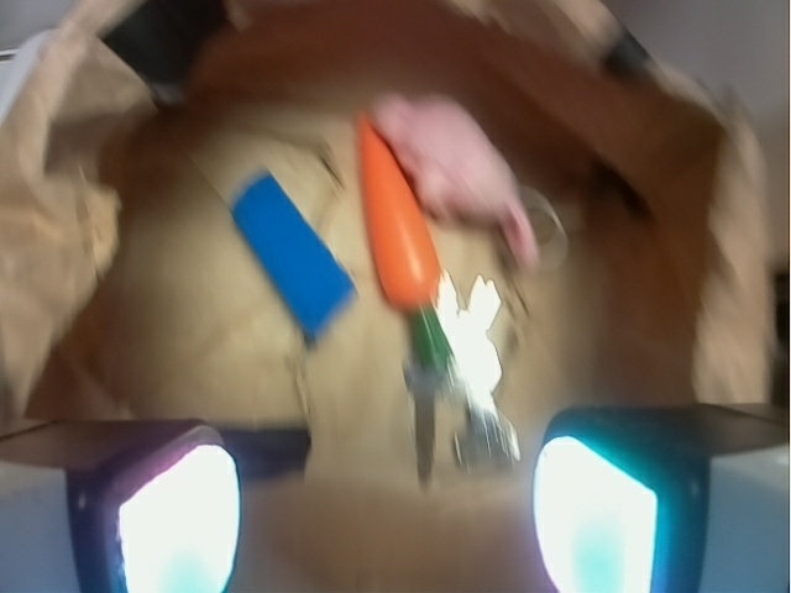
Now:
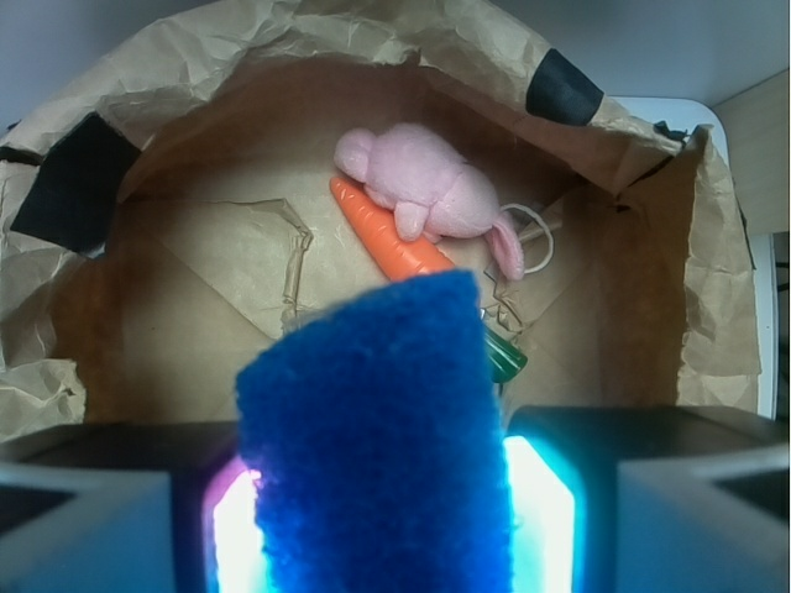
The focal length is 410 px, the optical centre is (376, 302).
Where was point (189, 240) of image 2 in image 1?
[220, 167]
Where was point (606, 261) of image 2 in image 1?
[608, 265]
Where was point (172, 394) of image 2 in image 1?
[165, 320]
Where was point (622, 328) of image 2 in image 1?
[617, 329]
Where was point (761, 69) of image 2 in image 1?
[756, 119]
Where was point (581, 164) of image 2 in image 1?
[613, 147]
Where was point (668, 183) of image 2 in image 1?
[695, 158]
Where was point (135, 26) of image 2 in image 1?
out of view
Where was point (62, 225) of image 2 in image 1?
[148, 59]
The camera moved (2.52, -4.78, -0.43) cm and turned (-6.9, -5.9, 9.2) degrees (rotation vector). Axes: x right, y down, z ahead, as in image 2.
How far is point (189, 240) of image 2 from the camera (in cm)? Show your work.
Match in image 1: (220, 167)
Lens distortion: small
Without the rotation = (220, 167) rotated by (6.9, 5.9, -9.2) degrees = (238, 140)
Parallax in y = 140 - 240 = -100 px
Pixels from centre = 140 - 302 = -162 px
Depth = (focal length * move down - pixels from centre * move ahead) / parallax = (410 * (-4.78) - (-162) * (-0.43)) / (-100) = (-1959.8 - 69.66) / (-100) = -2029.46 / (-100) = 20.3 cm
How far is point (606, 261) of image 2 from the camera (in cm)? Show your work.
Match in image 1: (608, 265)
Lens distortion: small
Without the rotation = (608, 265) rotated by (6.9, 5.9, -9.2) degrees = (660, 166)
Parallax in y = 166 - 261 = -95 px
Pixels from centre = 166 - 302 = -136 px
Depth = (focal length * move down - pixels from centre * move ahead) / parallax = (410 * (-4.78) - (-136) * (-0.43)) / (-95) = (-1959.8 - 58.48) / (-95) = -2018.28 / (-95) = 21.2 cm
